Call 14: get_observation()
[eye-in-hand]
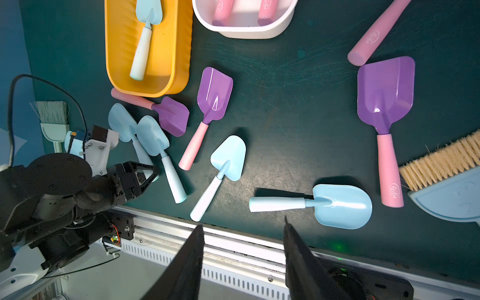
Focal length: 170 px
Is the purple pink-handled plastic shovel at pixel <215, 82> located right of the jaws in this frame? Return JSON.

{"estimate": false}

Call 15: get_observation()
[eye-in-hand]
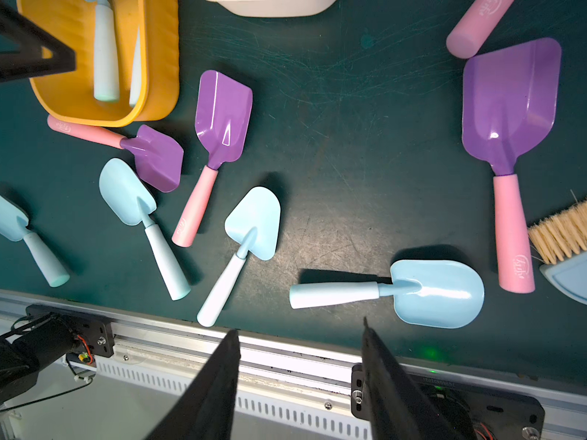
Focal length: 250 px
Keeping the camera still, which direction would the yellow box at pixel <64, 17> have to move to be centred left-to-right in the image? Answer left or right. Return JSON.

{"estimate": "right"}

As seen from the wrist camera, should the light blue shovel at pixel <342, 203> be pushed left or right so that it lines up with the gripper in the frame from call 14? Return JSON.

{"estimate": "left"}

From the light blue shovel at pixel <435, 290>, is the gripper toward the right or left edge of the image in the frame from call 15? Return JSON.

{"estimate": "left"}

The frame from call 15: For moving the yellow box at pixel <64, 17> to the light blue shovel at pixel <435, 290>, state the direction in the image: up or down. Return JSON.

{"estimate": "down"}

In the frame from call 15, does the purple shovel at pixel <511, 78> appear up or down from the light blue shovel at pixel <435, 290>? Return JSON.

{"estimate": "up"}

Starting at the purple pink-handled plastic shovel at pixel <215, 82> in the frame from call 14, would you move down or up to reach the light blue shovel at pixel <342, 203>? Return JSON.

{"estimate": "down"}

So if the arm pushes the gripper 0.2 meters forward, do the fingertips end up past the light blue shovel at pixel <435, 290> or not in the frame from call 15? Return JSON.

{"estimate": true}

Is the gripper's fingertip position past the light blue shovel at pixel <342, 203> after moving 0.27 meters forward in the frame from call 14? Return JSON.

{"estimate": true}

